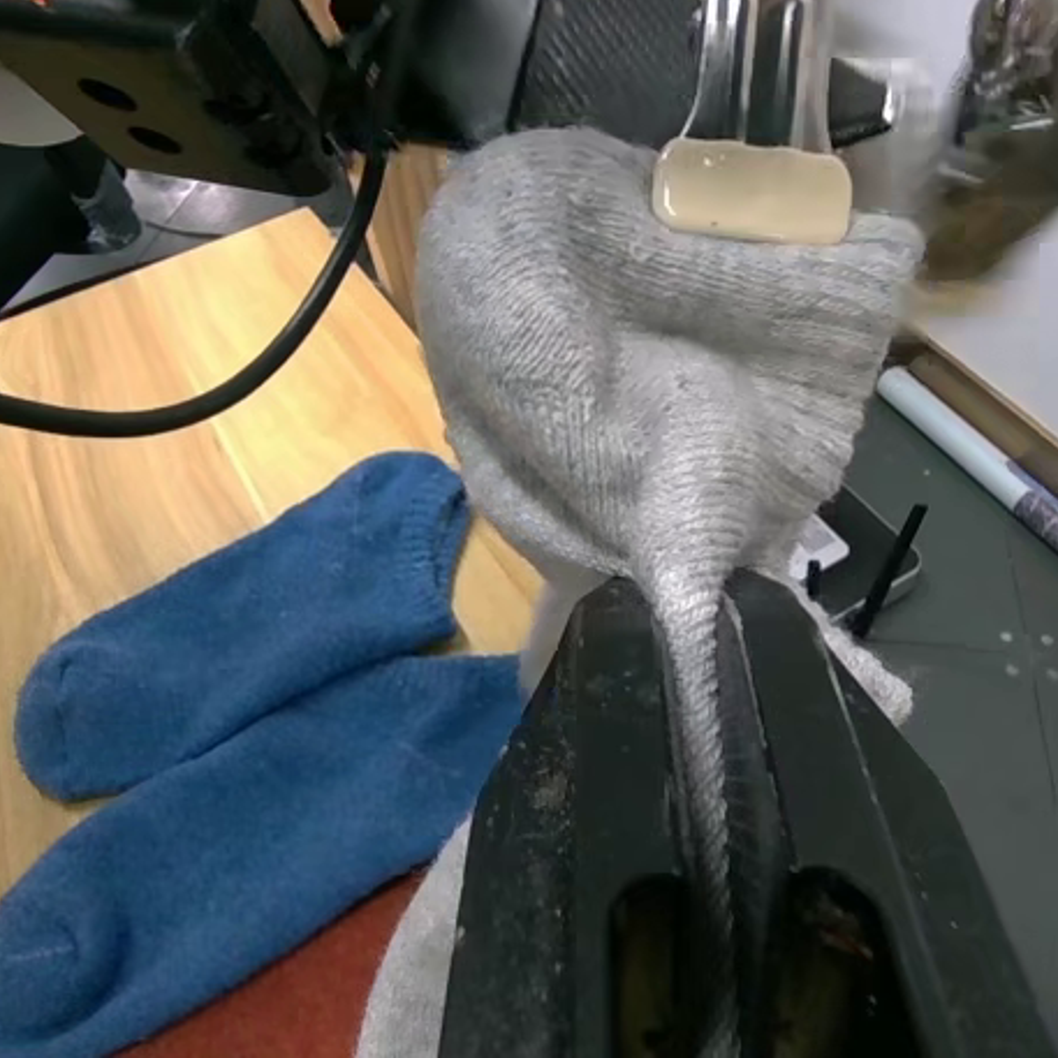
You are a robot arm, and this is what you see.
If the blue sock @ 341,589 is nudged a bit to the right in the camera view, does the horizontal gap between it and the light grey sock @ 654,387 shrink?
yes
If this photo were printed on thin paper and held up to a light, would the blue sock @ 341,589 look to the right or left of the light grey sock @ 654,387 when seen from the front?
left
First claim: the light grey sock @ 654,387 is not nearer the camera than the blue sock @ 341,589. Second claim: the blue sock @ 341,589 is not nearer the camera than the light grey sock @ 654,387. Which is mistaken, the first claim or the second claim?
the first claim
